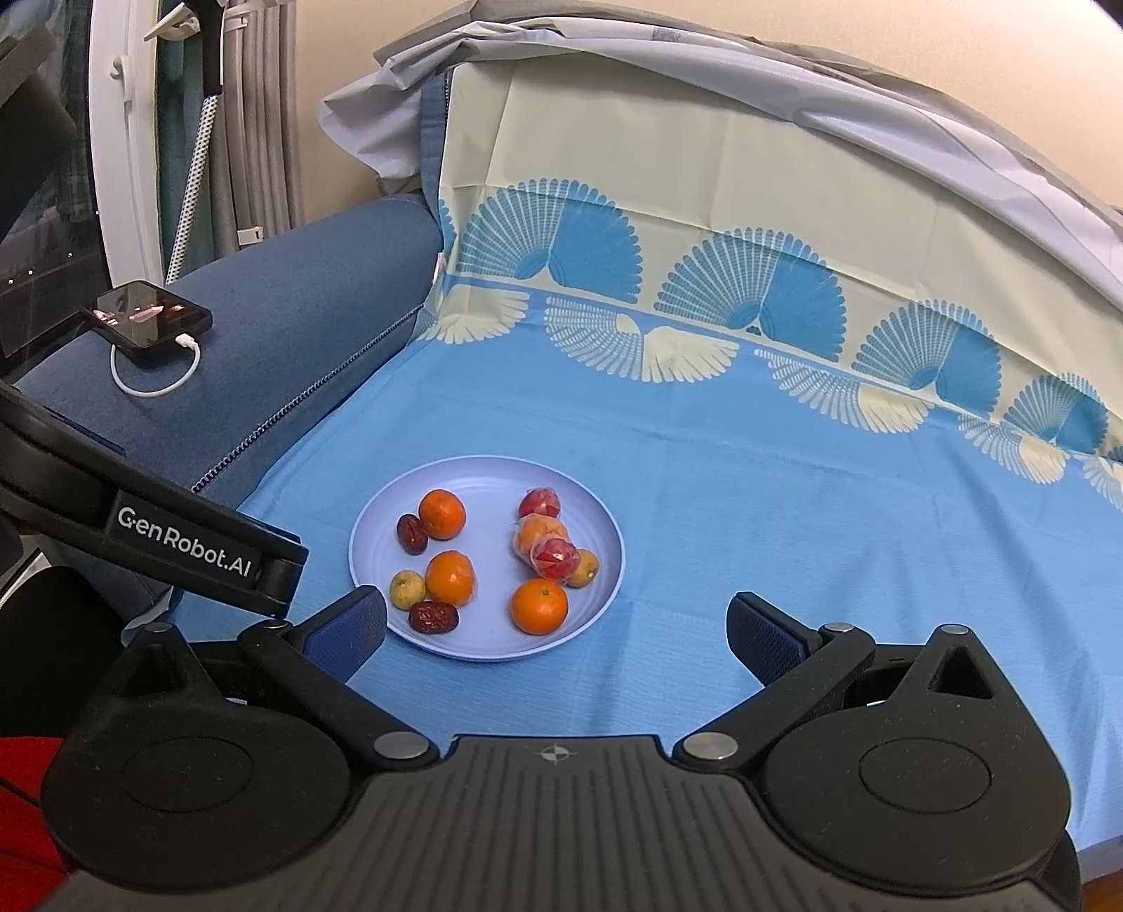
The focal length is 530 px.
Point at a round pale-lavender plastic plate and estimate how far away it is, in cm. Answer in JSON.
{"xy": [489, 485], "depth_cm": 44.0}
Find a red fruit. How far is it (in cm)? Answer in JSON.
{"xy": [555, 558], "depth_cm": 33.5}
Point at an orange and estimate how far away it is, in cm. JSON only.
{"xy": [540, 606], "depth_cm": 32.5}
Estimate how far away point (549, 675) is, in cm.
31.2
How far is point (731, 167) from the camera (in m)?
0.588
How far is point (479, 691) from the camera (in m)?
0.299
